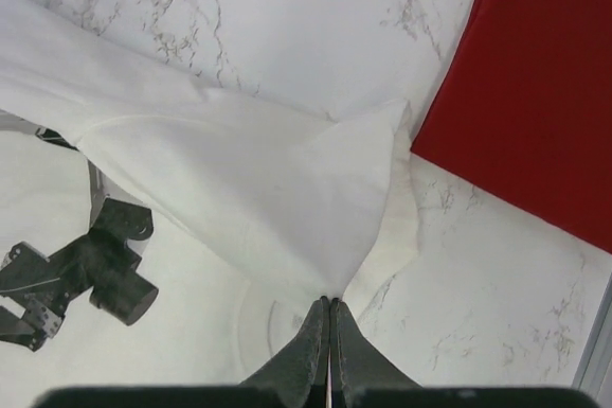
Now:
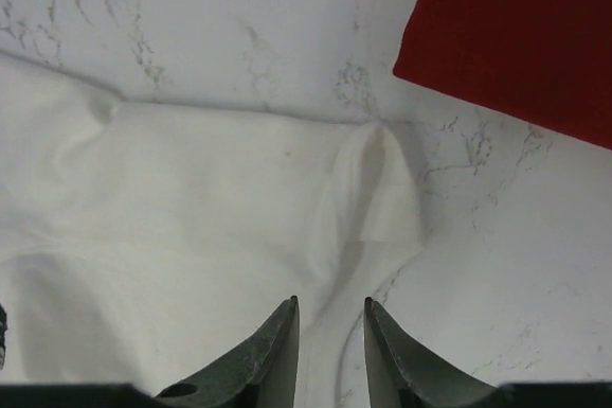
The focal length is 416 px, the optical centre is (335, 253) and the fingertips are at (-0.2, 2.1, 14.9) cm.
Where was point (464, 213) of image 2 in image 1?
[438, 235]
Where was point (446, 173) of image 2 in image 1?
[429, 211]
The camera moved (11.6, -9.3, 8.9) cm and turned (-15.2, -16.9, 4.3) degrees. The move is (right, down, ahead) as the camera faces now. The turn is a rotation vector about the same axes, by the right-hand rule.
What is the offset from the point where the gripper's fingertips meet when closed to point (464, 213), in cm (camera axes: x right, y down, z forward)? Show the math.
Match in image 1: (438, 235)
Lens distortion: small
Without the rotation = (438, 235) rotated by (15.2, 16.9, -4.3) degrees = (587, 95)
Disparity in x = 587 - 464 = 123 px
Pixels from centre = 587 - 335 = 252 px
Depth = (focal length * move right - pixels from centre * move ahead) / disparity = (416 * 11.6 - 252 * 8.9) / 123 = (4825.6 - 2242.8) / 123 = 2582.8 / 123 = 21.0 cm
Right of the camera = (x - centre x) * depth / focal length = (464 - 335) * 21.0 / 416 = 6.5 cm
Down from the camera = (y - centre y) * depth / focal length = (213 - 253) * 21.0 / 416 = -2.0 cm
Offset = (right, down, depth) - fingertips = (6.5, -2.0, 21.0) - (-0.2, 2.1, 14.9) = (6.7, -4.1, 6.1) cm
Between the fingers? no
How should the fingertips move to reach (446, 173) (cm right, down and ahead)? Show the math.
Match in image 1: (429, 211)
Lens distortion: small
Without the rotation = (429, 211) rotated by (15.2, 16.9, -4.3) degrees = (576, 66)
Disparity in x = 576 - 446 = 130 px
Pixels from centre = 576 - 335 = 241 px
Depth = (focal length * move right - pixels from centre * move ahead) / disparity = (416 * 11.6 - 241 * 8.9) / 130 = (4825.6 - 2144.9) / 130 = 2680.7 / 130 = 20.6 cm
Right of the camera = (x - centre x) * depth / focal length = (446 - 335) * 20.6 / 416 = 5.5 cm
Down from the camera = (y - centre y) * depth / focal length = (173 - 253) * 20.6 / 416 = -4.0 cm
Offset = (right, down, depth) - fingertips = (5.5, -4.0, 20.6) - (-0.2, 2.1, 14.9) = (5.7, -6.1, 5.7) cm
Between the fingers? no
